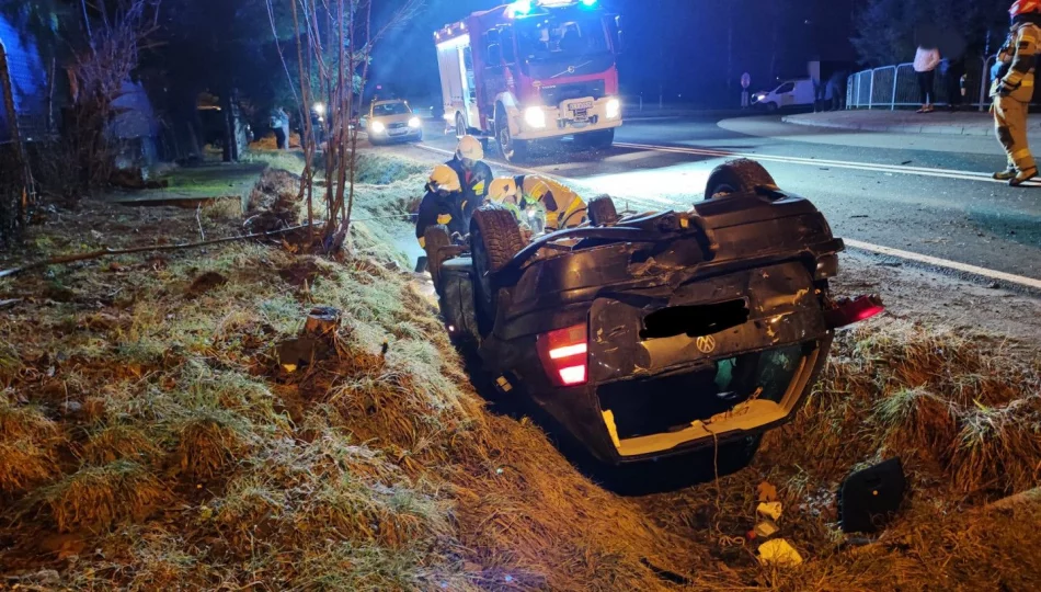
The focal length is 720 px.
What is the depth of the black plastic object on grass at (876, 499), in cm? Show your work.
Endpoints: (872, 465), (872, 532)
Actual size: about 28.2 cm
Size in pixels = 532 - 465 = 67 px
Distance from the camera = focal length * actual size / size in pixels = 720 * 28.2 / 67 = 303.0 cm
